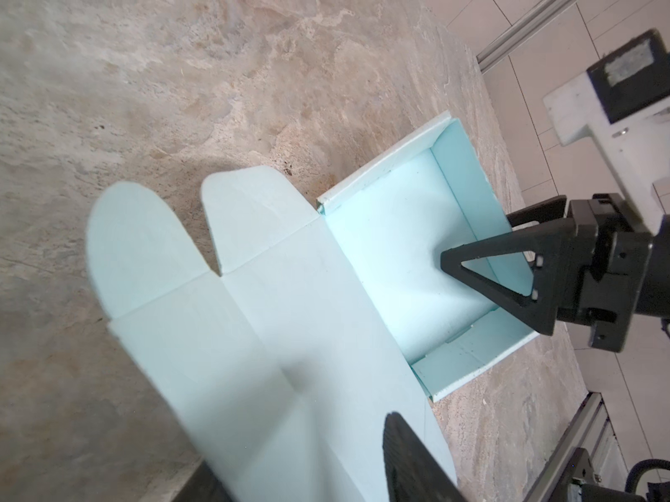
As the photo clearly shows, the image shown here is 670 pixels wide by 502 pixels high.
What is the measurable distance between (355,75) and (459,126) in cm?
16.3

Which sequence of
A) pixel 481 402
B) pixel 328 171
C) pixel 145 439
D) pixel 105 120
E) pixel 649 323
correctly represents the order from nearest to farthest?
pixel 145 439, pixel 105 120, pixel 328 171, pixel 481 402, pixel 649 323

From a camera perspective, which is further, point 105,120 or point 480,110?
point 480,110

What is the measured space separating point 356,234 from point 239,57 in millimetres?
157

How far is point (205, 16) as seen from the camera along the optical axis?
211 millimetres

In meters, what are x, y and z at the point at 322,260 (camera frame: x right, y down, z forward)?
(-0.008, 0.006, 0.173)

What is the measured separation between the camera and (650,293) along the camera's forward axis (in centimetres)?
16.6

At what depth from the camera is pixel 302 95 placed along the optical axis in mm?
256

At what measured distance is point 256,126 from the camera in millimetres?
211

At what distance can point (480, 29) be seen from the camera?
0.673 metres

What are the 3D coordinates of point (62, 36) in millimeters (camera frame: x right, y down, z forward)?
(-143, -105, 145)

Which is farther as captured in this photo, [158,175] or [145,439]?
[158,175]

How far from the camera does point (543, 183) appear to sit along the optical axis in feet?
2.156

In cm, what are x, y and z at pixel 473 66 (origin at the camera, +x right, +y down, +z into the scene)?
(30.4, -38.0, 66.5)

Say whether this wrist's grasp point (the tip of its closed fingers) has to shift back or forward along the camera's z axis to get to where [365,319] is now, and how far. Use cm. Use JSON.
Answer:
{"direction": "forward", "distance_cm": 8.7}

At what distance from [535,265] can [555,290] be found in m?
0.017

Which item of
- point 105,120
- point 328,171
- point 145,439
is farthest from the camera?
point 328,171

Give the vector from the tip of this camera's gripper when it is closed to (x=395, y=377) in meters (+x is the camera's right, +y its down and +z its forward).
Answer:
(0.045, 0.021, 0.089)

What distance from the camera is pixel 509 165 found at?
24.68 inches

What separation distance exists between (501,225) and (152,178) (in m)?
0.237

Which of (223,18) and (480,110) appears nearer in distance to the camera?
(223,18)

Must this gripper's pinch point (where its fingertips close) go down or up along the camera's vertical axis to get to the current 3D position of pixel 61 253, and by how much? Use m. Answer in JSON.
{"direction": "up", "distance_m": 0.055}

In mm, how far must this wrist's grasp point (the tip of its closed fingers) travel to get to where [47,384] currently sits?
109

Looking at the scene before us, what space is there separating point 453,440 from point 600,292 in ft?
0.560

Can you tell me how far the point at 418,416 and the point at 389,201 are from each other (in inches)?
5.66

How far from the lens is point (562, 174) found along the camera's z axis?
63.4cm

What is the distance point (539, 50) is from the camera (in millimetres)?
672
